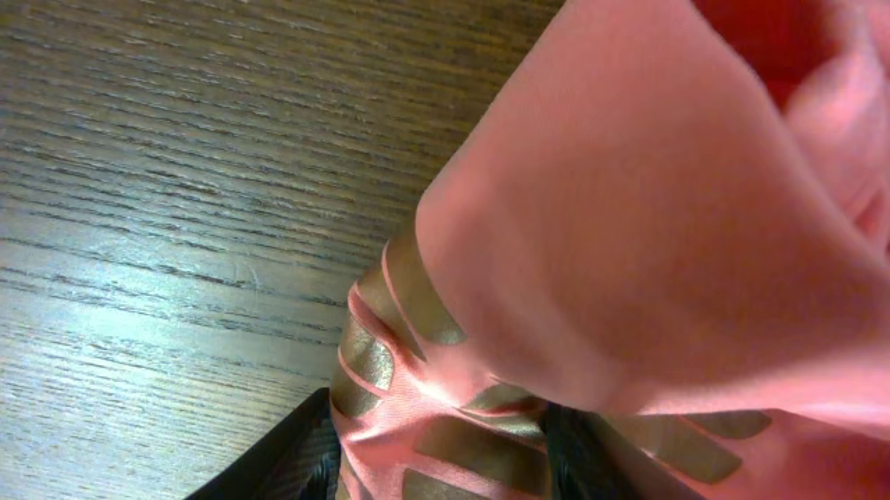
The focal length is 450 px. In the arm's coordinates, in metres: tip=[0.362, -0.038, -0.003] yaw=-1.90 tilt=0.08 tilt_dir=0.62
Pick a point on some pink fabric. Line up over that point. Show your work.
Pink fabric: at (576, 227)
Spot straight below the gripper: (441, 410)
Error right in the image ~ 0.022 m
Error up in the image ~ 0.043 m
Image right, in the arm's axes = (cos(yaw), sin(yaw)) = (cos(-1.90), sin(-1.90)) = (-0.323, -0.946)
Image up, in the arm's axes = (-sin(yaw), cos(yaw)) = (0.946, -0.323)
Move = error right * image right + error up * image up = 0.022 * (-0.323, -0.946) + 0.043 * (0.946, -0.323) = (0.034, -0.035) m
Goal = tip + move = (0.362, -0.038) + (0.034, -0.035) = (0.396, -0.073) m
Distance to move = sqrt(0.034**2 + (-0.035)**2) = 0.049 m
Already lined up (within 0.02 m)? 0.049 >= 0.02, so no
